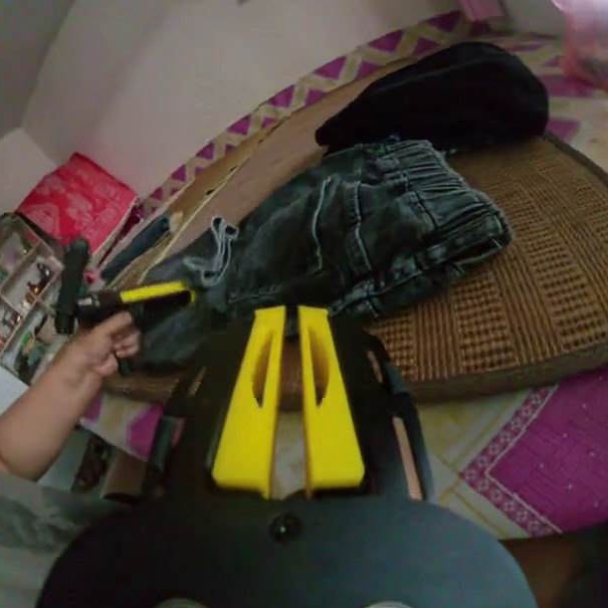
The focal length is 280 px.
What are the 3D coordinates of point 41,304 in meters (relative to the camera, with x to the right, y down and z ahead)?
(-2.499, -0.005, 1.995)

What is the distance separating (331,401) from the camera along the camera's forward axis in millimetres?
76

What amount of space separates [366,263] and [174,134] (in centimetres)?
255.1

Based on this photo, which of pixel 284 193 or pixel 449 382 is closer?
pixel 449 382

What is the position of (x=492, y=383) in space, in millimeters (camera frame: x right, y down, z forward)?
(123, 51, 157)

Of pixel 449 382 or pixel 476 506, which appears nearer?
pixel 476 506

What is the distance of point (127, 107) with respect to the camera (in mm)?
1833

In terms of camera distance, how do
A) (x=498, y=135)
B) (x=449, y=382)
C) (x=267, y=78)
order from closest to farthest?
(x=449, y=382), (x=498, y=135), (x=267, y=78)

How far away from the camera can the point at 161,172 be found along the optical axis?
2.34 meters

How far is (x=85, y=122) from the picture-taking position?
1.92 m

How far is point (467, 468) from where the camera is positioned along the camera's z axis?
135 millimetres

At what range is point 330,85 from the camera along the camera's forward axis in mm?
1561

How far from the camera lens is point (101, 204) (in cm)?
232.0

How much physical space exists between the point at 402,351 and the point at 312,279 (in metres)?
0.12

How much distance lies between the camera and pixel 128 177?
2.41 m

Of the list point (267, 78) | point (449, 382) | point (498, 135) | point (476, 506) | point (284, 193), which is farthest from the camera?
point (267, 78)

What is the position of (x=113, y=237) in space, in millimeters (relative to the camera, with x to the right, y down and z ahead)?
(-1898, -678, 2418)

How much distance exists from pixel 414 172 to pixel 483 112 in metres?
0.17

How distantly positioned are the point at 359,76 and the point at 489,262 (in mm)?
1926

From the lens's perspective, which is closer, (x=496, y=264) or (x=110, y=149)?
(x=496, y=264)

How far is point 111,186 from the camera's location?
2.39 m

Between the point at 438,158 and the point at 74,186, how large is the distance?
3.23m

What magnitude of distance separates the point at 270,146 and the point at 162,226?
0.58 meters
